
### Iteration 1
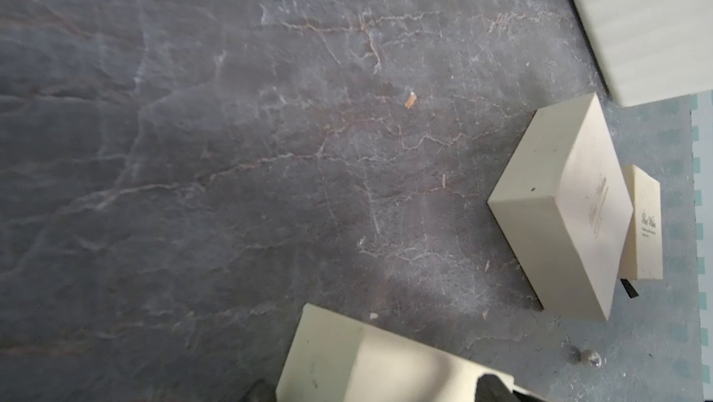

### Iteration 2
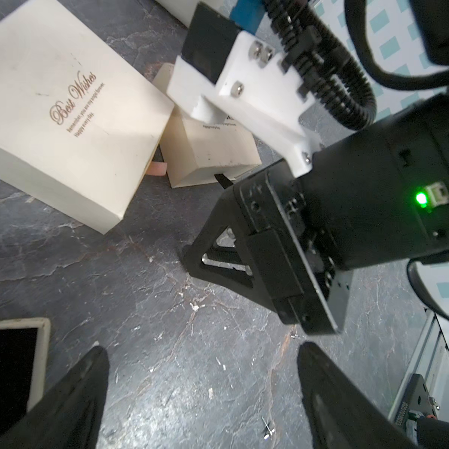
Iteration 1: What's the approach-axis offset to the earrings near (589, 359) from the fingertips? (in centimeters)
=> Roughly 10.9 cm.

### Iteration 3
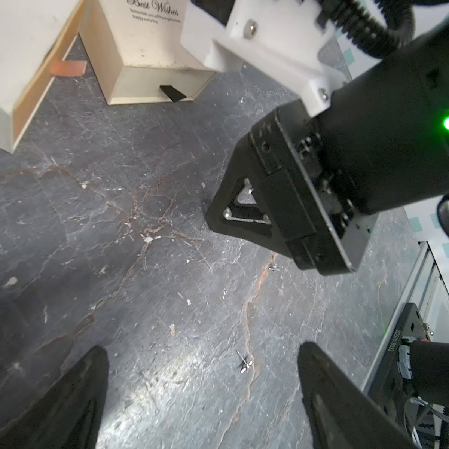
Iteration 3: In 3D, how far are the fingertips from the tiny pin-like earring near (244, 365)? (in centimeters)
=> Roughly 10.2 cm.
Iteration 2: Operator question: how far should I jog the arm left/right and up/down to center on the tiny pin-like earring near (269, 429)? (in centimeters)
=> 5.3 cm to the right, 14.1 cm down.
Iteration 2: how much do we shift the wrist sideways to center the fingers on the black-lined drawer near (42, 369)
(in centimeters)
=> 6.9 cm to the left.
